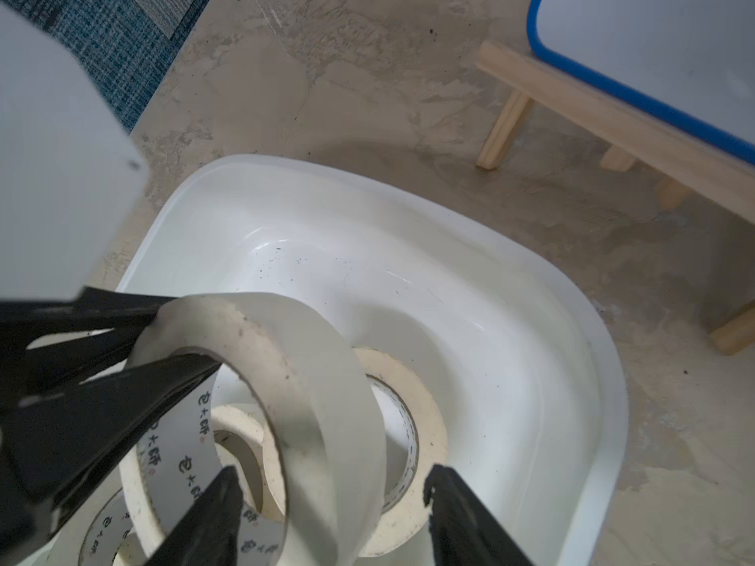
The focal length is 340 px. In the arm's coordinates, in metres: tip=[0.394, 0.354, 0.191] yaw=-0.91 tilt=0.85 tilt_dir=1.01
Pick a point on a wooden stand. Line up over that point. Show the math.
Wooden stand: pixel (590, 119)
Spot straight below the gripper: (412, 449)
Gap right in the image ≈ 0.110 m
Gap up in the image ≈ 0.158 m
Image right, in the arm's axes = (cos(yaw), sin(yaw)) = (cos(-0.91), sin(-0.91)) = (0.614, -0.790)
Image up, in the arm's axes = (-sin(yaw), cos(yaw)) = (0.790, 0.614)
Move = gap right × image right + gap up × image up = 0.110 × (0.614, -0.790) + 0.158 × (0.790, 0.614) = (0.192, 0.010) m
Goal = tip + move = (0.394, 0.354) + (0.192, 0.010) = (0.586, 0.364) m
Distance to move = √(0.192² + 0.010²) = 0.192 m
Lined up before the move (within 0.02 m)? 0.192 ≥ 0.02, so no
